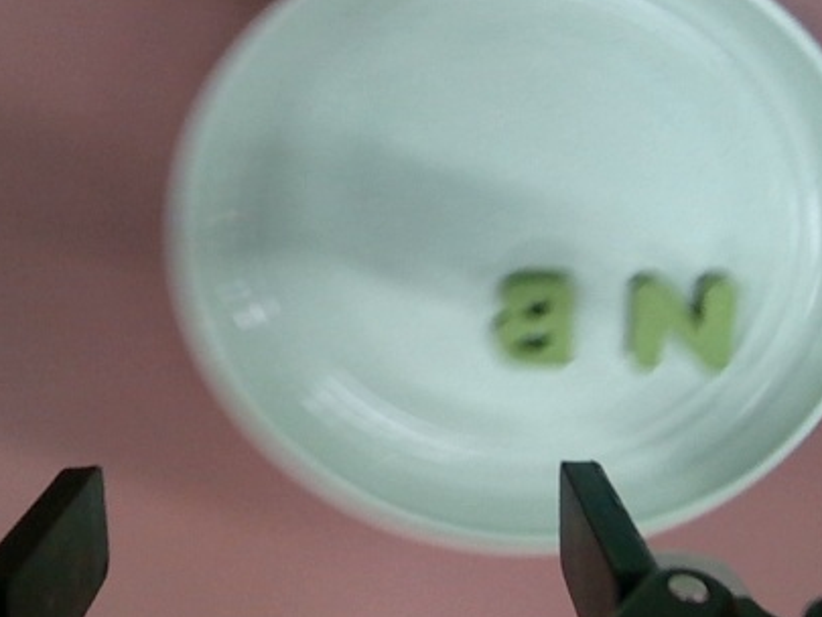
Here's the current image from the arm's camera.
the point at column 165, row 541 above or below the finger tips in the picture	below
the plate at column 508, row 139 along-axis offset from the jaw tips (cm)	7.6
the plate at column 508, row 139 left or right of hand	right
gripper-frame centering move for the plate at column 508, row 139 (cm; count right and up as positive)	4.8, 6.7
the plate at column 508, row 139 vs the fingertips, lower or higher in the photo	higher
